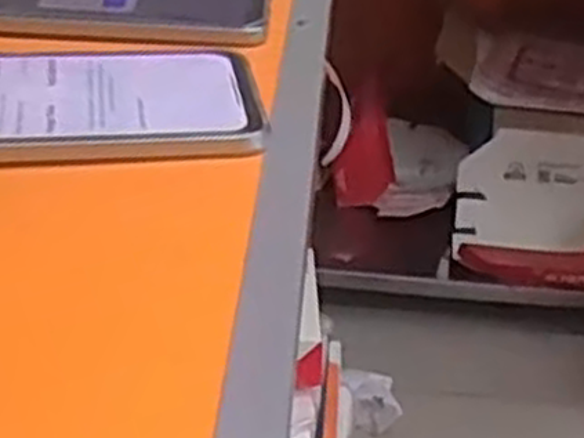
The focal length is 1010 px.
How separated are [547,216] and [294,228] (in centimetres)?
138.9

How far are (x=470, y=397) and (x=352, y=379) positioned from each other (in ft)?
0.91

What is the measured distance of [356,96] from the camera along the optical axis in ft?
5.63

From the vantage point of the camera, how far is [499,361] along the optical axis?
162.7cm

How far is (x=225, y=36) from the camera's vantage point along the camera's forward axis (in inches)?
18.51

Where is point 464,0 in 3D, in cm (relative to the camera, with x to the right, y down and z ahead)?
(34.4, -42.7, 203.2)

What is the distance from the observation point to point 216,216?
0.38 metres

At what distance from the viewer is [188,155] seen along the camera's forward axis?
384 mm

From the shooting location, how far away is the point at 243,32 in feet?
1.56

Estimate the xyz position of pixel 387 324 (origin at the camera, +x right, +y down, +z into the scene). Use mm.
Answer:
(156, 172, 1625)

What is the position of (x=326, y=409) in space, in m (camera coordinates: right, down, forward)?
(0.038, 0.209, 1.085)

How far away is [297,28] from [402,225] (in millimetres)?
1255

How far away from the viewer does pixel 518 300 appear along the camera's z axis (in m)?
1.66

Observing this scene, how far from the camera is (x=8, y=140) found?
377 millimetres

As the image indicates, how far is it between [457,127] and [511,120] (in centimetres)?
28.1

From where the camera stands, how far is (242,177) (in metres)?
0.38

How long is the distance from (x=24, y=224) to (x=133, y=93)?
77 mm

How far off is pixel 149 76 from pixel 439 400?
1.26m
